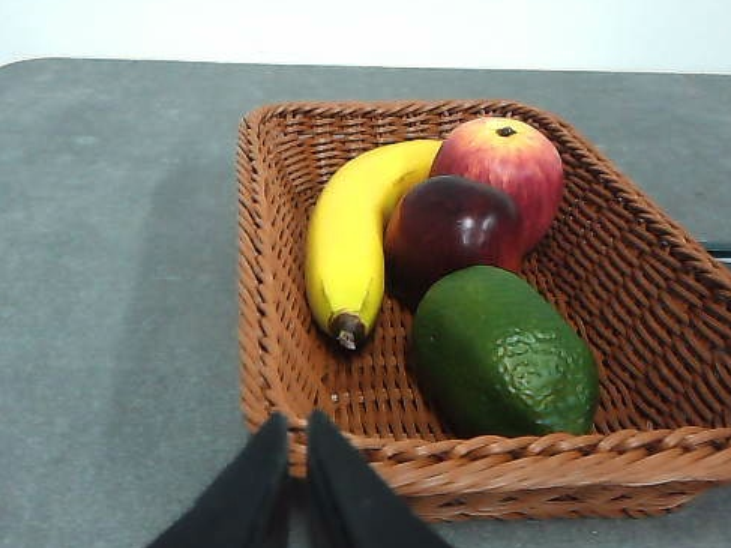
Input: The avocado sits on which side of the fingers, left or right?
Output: right
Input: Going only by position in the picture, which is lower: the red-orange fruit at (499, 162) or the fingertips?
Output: the fingertips
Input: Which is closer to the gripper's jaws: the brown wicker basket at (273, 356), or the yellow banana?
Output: the brown wicker basket
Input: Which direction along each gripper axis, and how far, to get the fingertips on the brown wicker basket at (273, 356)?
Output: 9 mm left, 34 mm down, 93 mm forward
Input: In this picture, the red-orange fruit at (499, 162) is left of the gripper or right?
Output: right
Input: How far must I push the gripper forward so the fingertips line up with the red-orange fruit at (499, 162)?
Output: 226 mm
